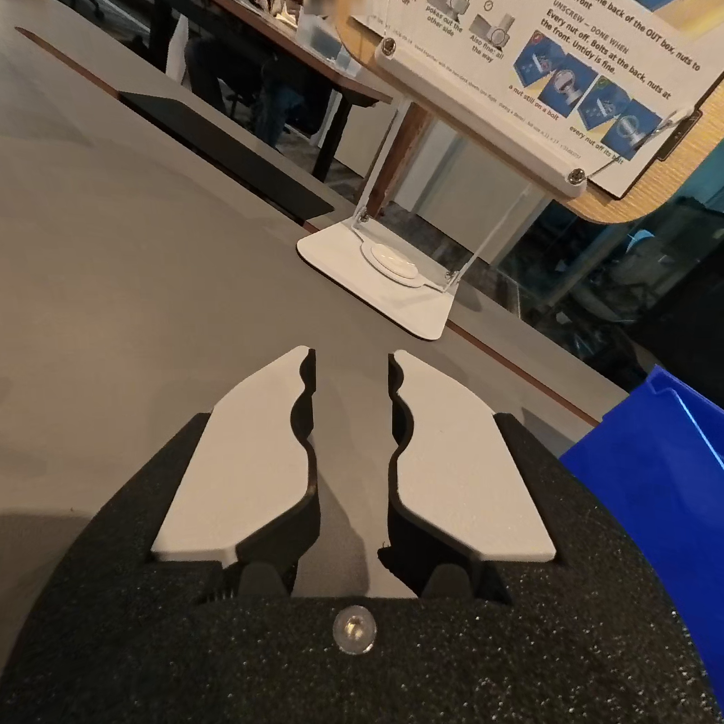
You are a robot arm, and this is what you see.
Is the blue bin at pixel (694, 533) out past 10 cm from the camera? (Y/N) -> Y
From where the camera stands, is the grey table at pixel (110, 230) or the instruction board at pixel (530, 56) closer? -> The grey table
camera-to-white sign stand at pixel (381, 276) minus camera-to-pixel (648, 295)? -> About -262.9 cm
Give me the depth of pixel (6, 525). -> About 11.5 cm
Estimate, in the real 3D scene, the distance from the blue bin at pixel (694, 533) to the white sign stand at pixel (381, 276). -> About 31.6 cm
